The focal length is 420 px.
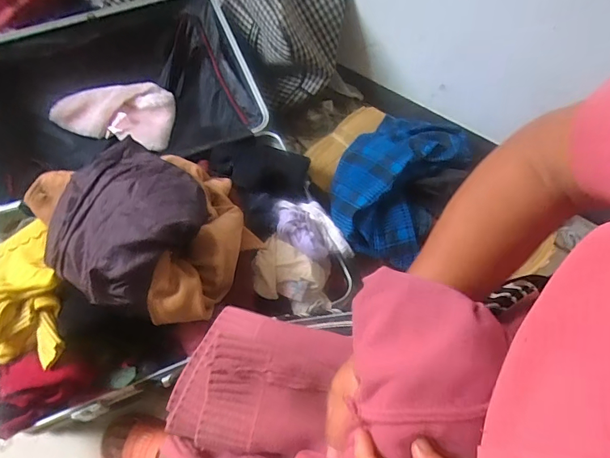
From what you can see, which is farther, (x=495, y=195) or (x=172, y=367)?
(x=172, y=367)

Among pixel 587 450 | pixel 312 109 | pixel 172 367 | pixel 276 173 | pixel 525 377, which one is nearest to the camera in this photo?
pixel 587 450

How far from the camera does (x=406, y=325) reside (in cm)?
30.4

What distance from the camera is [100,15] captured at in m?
1.016

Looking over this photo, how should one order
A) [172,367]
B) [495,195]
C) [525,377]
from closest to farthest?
[525,377] → [495,195] → [172,367]

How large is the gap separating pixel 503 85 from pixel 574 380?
2.920ft

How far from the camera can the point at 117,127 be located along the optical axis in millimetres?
1035

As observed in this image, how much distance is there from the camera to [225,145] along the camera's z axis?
0.902 metres

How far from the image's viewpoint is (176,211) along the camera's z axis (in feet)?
2.002

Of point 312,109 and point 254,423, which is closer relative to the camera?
point 254,423

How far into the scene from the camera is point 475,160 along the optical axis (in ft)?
2.739

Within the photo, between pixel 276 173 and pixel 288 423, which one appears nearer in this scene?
pixel 288 423

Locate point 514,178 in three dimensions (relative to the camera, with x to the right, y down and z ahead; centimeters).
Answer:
(16.4, -3.9, 32.7)

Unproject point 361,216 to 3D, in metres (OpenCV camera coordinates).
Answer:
(0.100, -0.023, 0.739)

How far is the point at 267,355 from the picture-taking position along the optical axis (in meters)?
0.384

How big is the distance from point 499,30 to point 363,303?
30.40 inches

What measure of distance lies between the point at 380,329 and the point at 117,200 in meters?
0.472

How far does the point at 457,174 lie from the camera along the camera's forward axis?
79.8cm

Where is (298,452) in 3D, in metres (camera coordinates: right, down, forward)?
(-0.006, 0.201, 0.376)

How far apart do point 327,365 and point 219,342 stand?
4.06 inches

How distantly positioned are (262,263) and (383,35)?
71.9 centimetres

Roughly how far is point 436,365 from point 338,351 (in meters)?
0.125

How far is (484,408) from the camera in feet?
0.942
